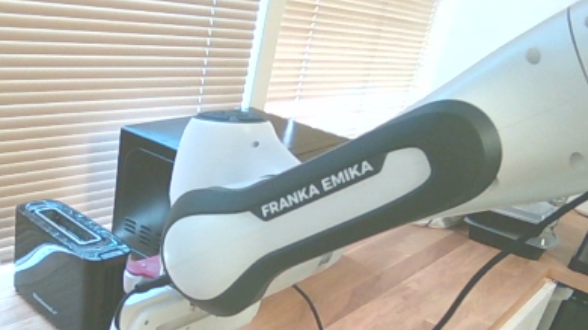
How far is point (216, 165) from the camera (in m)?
0.53
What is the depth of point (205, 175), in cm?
53.5
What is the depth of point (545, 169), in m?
0.34
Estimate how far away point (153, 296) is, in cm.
57.8
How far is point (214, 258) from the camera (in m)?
0.43
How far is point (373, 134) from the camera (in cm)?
36.8
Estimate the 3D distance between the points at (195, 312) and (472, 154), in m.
0.35
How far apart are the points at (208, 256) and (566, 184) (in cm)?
23.0
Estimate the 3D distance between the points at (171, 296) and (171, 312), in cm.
1.6
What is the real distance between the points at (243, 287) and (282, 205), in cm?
6.8
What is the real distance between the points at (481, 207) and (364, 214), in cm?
7.1
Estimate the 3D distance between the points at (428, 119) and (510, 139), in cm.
4.6
